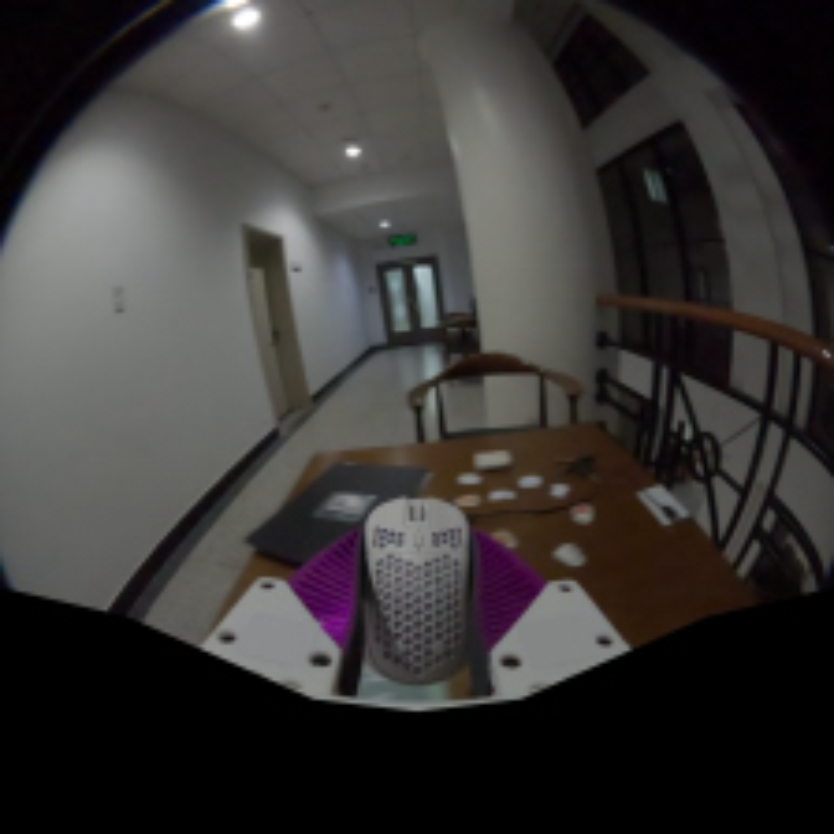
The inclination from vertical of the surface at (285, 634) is 75 degrees.
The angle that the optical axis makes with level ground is 20 degrees.
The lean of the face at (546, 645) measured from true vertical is 75 degrees.
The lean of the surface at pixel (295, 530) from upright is 88 degrees.
